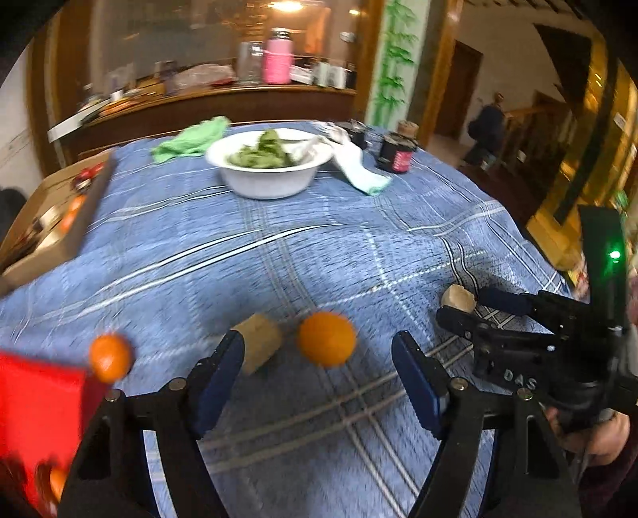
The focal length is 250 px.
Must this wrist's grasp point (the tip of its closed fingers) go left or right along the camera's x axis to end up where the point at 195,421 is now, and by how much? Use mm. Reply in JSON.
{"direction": "left", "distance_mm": 39}

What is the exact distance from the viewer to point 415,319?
0.612 ft

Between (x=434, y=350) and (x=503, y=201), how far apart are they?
2.495 metres

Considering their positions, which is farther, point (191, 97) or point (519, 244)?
point (191, 97)

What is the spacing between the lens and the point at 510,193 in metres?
2.006

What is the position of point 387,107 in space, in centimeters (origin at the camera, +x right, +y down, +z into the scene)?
(26.0, -60.7, 75.4)

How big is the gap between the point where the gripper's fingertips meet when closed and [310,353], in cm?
1.8

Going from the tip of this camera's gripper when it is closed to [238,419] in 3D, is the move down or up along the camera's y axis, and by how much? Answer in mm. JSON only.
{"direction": "down", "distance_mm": 56}

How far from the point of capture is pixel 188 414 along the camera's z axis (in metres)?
0.061

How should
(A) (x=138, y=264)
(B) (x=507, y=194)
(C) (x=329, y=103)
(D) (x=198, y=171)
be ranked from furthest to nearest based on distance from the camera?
(B) (x=507, y=194), (C) (x=329, y=103), (D) (x=198, y=171), (A) (x=138, y=264)

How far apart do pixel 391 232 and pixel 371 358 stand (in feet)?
0.359

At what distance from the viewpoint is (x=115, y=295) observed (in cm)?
16.1

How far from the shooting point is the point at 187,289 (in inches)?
6.97

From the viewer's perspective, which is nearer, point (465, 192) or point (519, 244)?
point (519, 244)

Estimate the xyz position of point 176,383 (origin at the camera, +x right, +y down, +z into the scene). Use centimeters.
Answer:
(-5.1, 4.2, 7.1)

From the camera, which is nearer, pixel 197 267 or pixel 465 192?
pixel 197 267

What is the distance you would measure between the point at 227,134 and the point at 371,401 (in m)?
0.499

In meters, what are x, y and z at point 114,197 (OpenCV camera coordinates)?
(-0.310, -0.109, 0.264)

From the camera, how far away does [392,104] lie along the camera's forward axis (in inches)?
29.18

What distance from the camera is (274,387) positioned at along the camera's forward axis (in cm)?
14.0

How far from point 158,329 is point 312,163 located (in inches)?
8.43

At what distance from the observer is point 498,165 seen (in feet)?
7.022

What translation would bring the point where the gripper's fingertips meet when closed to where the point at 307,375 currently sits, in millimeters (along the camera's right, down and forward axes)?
(-7, 34, 18)

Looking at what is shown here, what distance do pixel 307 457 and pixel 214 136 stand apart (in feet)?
1.618

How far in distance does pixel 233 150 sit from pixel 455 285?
0.298m

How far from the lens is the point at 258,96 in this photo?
55.3 centimetres

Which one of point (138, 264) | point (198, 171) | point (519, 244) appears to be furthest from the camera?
point (198, 171)
